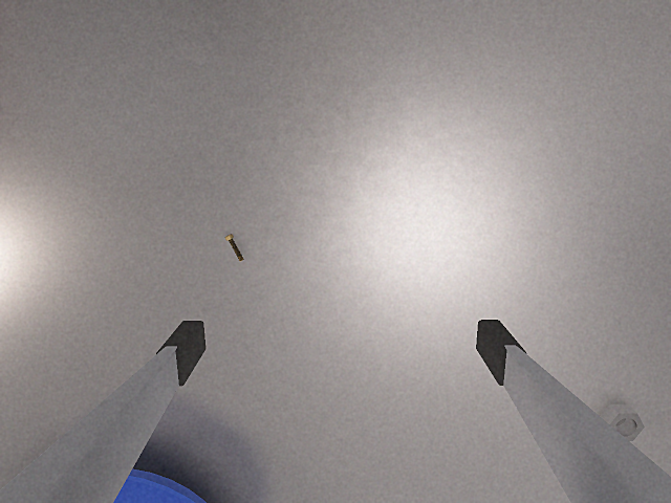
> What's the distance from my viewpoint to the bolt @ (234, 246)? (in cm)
25.8
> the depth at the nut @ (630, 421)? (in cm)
28.1
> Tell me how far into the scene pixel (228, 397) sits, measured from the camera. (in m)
0.287
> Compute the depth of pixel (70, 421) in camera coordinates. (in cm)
29.3
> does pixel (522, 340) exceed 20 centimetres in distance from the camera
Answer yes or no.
yes
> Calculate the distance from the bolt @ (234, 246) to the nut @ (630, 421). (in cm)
26.3
